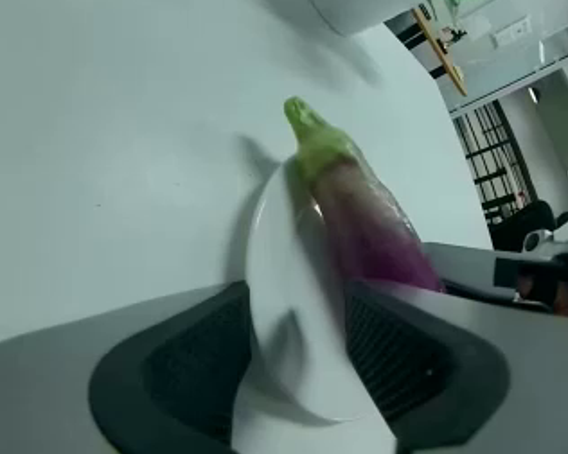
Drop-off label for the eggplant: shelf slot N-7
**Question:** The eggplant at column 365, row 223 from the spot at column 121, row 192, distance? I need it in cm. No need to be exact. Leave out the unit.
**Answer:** 10

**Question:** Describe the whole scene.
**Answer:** A gripper with two dark, ridged jaws is at a white plate, with a purple and green eggplant lying on it. They are over a white tabletop, and part of another white object shows at the top edge. The background on the right shows a room with a dark rack or grid-like frame.

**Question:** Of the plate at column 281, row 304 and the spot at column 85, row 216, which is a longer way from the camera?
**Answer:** plate at column 281, row 304

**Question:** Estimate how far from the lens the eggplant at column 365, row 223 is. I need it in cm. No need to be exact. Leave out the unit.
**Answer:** 12

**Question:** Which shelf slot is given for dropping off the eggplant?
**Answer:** The eggplant should go to shelf slot N-7.

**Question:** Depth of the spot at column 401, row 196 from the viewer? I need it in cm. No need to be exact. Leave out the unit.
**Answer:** 24

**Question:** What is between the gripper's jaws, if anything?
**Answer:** A white plate is between the gripper's two dark jaws.

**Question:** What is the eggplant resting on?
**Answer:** The white plate

